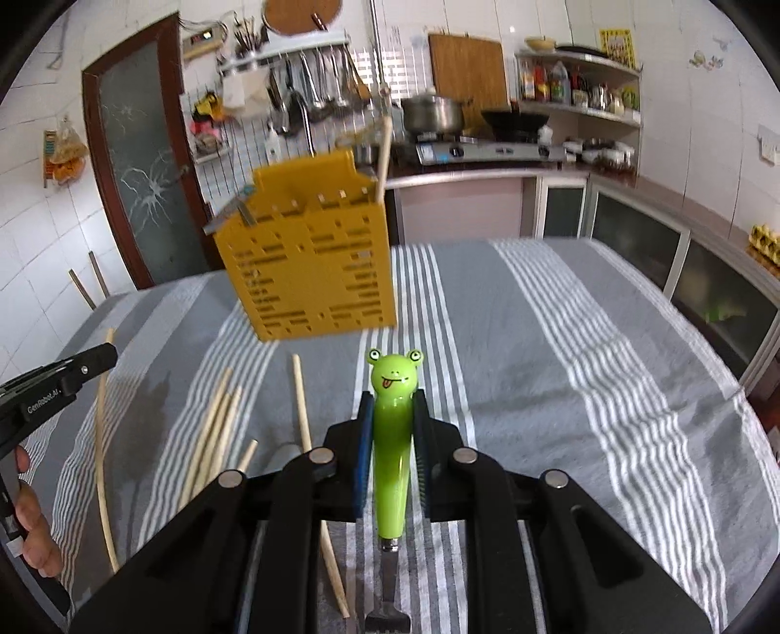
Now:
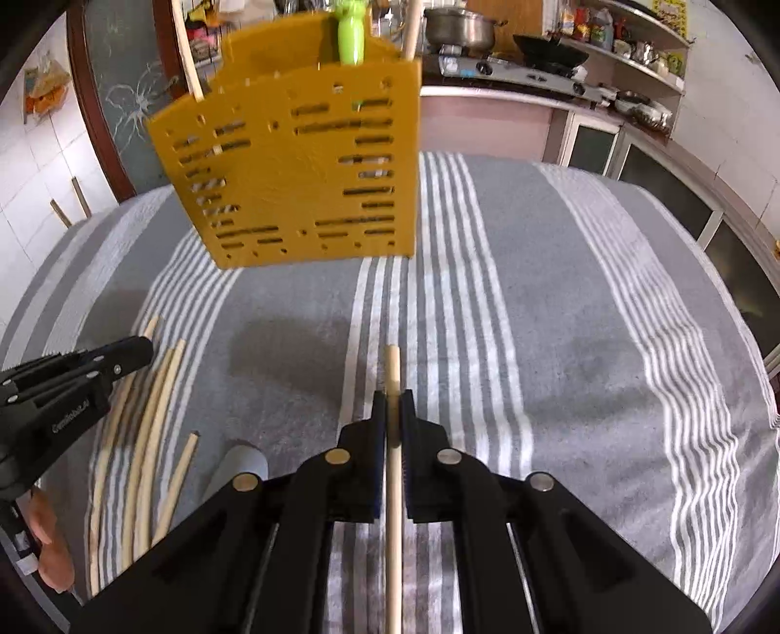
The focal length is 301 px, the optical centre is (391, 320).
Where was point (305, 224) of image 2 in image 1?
[322, 309]
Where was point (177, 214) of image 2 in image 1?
[217, 300]
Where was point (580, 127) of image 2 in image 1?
[550, 189]
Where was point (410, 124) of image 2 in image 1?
[383, 243]
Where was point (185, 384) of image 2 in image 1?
[244, 414]
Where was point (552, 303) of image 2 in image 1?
[491, 344]
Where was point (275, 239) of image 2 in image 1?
[302, 320]
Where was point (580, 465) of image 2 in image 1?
[513, 439]
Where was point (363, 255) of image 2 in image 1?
[362, 328]
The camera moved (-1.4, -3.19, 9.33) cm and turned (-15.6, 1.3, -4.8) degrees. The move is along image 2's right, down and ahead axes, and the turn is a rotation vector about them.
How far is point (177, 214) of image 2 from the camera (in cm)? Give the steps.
Same point in image 1: (217, 300)
Lens distortion: too large to triangulate
Depth by eye ~ 25.2 cm
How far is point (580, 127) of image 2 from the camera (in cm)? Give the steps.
Same point in image 1: (550, 189)
Lens distortion: too large to triangulate
Depth by eye ~ 77.1 cm
